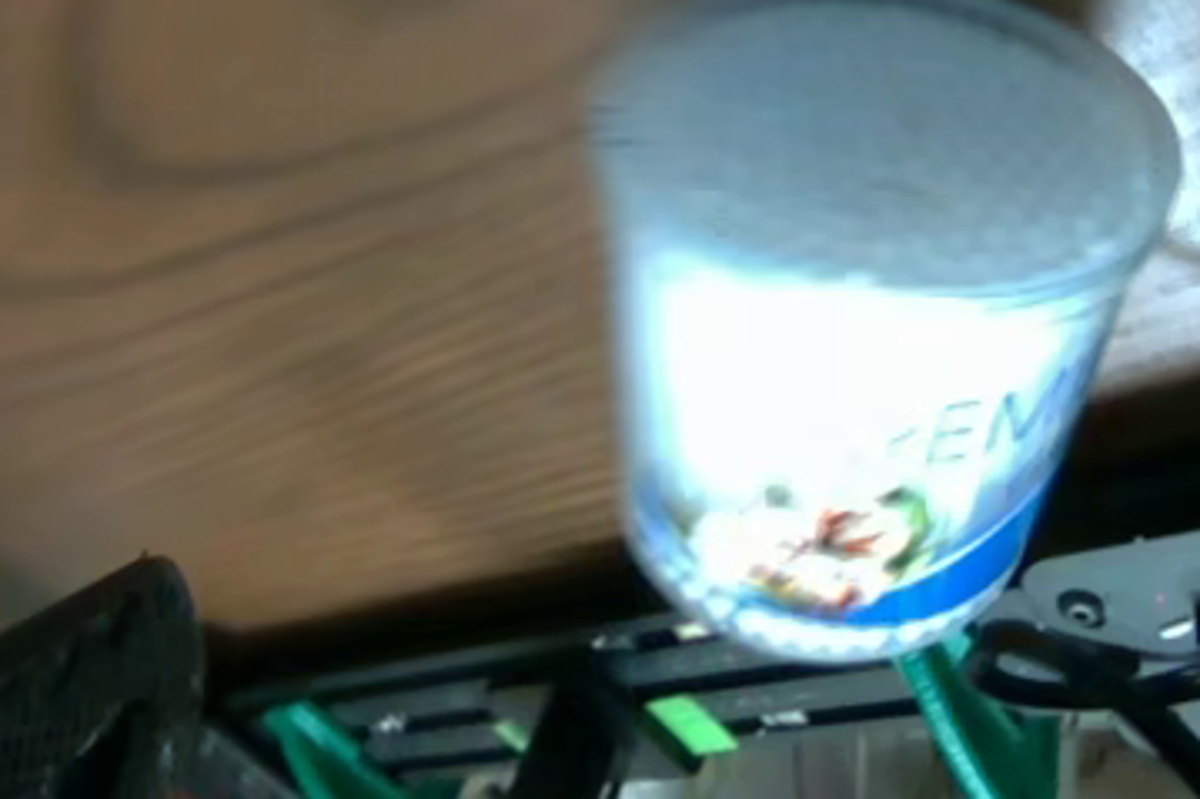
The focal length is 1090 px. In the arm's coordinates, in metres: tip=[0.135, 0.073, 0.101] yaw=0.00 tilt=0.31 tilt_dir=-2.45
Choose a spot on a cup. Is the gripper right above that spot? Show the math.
Cup: pixel (860, 292)
Going straight down, the gripper lands at: (817, 340)
Offset right in the picture ≈ 0.004 m
Offset up in the picture ≈ 0.007 m
Picture right, in the arm's axes = (cos(yaw), sin(yaw)) = (cos(0.00), sin(0.00)) = (1.000, 0.000)
Picture up, in the arm's axes = (-sin(yaw), cos(yaw)) = (0.000, 1.000)
Move = offset right * picture right + offset up * picture up = 0.004 * (1.000, 0.000) + 0.007 * (0.000, 1.000) = (0.004, 0.007) m
New position = tip + move = (0.135, 0.073) + (0.004, 0.007) = (0.139, 0.080) m
Distance to move = sqrt(0.004^2 + 0.007^2) = 0.008 m
Lined up (within 0.02 m)? 0.008 < 0.02, so yes
